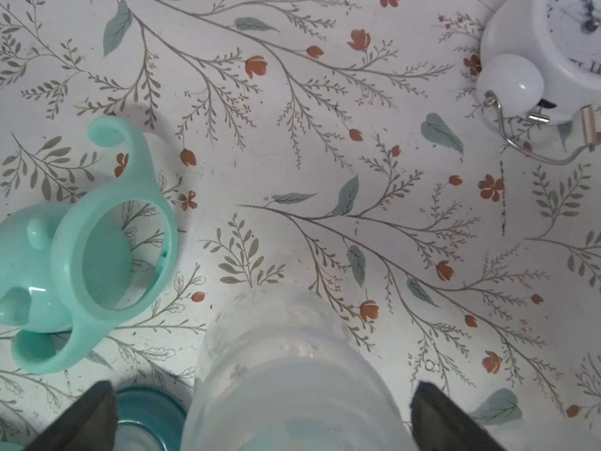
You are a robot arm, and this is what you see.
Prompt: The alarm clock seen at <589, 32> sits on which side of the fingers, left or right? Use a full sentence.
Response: With respect to the fingers, the alarm clock seen at <589, 32> is located on the right.

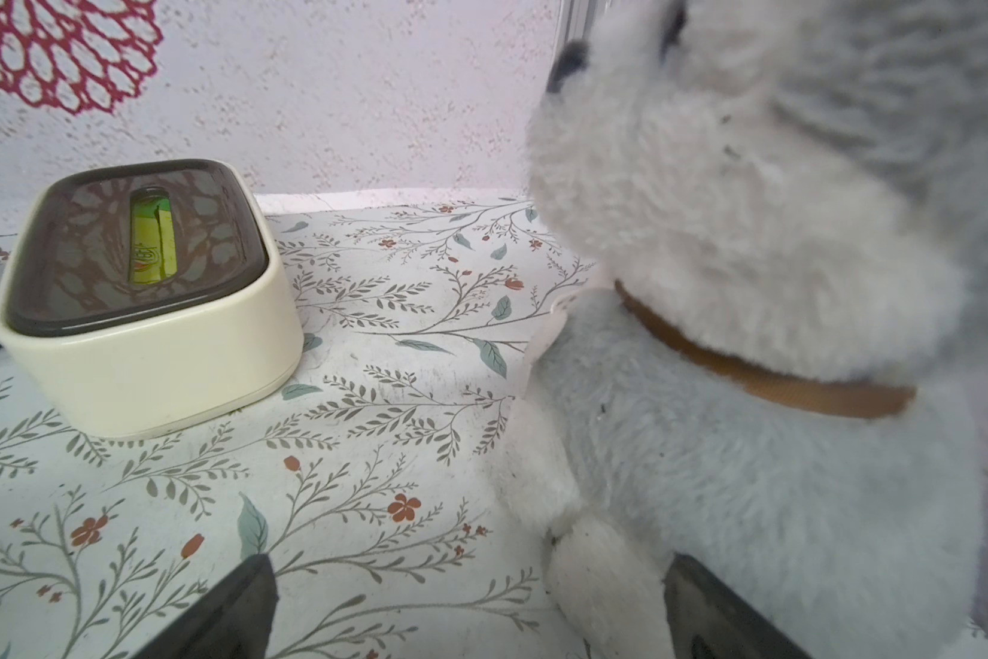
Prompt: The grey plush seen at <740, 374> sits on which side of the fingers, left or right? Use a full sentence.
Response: With respect to the fingers, the grey plush seen at <740, 374> is located on the right.

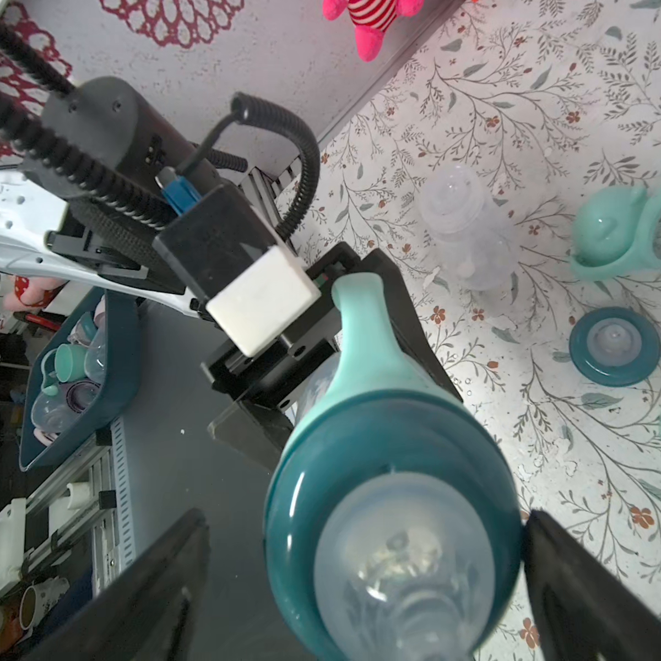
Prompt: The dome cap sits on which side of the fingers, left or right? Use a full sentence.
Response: With respect to the fingers, the dome cap is located on the right.

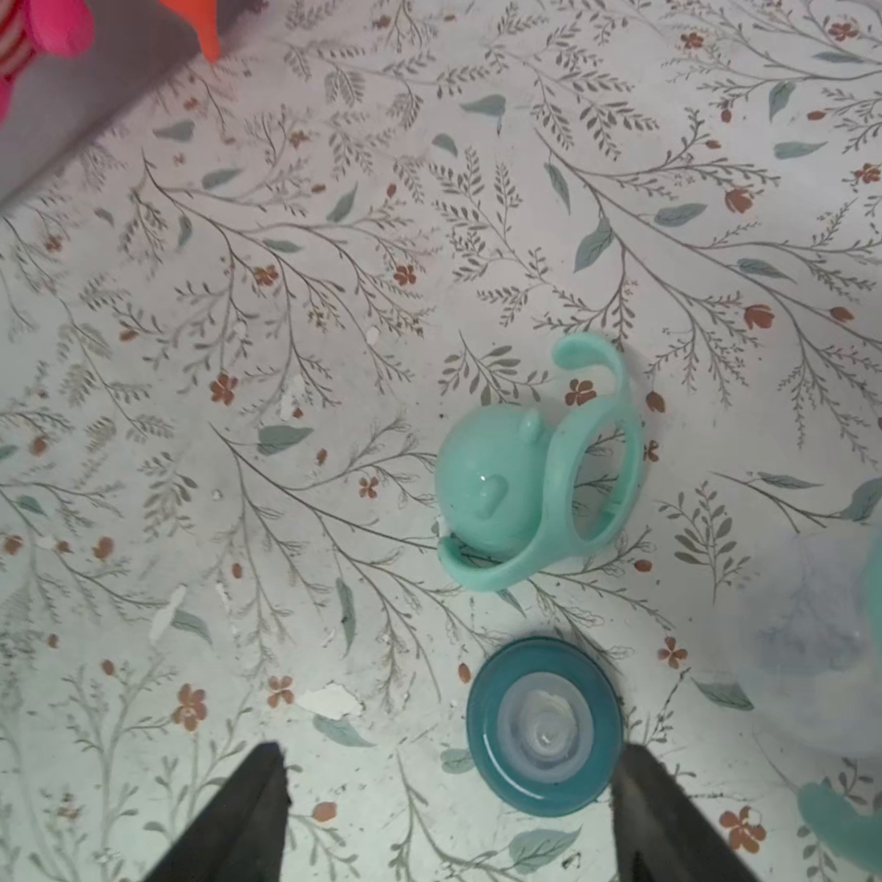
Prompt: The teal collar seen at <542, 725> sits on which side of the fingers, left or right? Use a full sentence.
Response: With respect to the fingers, the teal collar seen at <542, 725> is located on the right.

